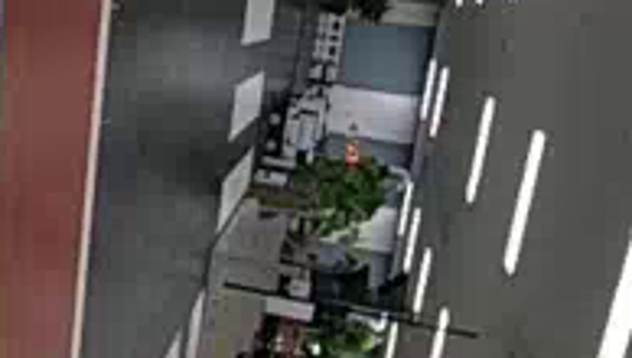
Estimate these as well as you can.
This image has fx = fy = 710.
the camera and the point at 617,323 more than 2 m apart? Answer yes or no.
yes

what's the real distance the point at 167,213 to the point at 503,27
about 5.18 m

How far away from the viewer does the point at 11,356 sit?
about 2.67 m

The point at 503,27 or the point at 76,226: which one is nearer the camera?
the point at 76,226

